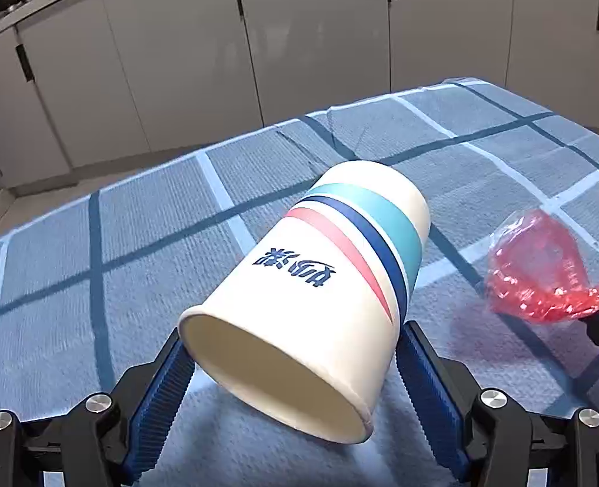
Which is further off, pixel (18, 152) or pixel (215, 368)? Pixel (18, 152)
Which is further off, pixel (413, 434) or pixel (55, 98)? Pixel (55, 98)
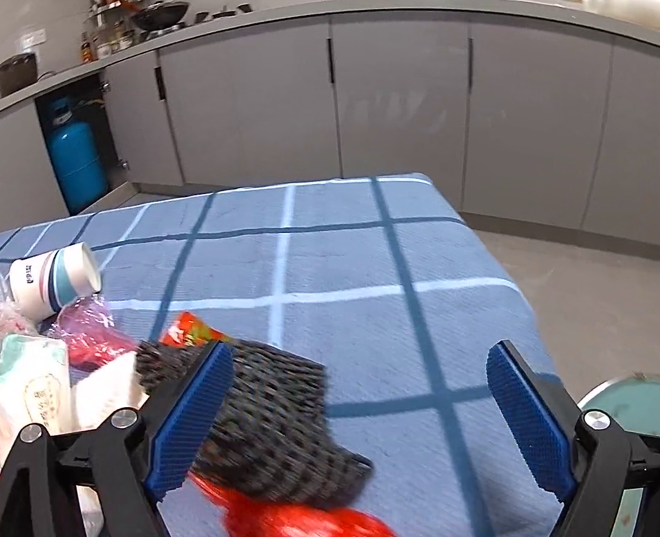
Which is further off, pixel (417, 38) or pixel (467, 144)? Pixel (467, 144)
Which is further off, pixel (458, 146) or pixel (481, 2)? Pixel (458, 146)
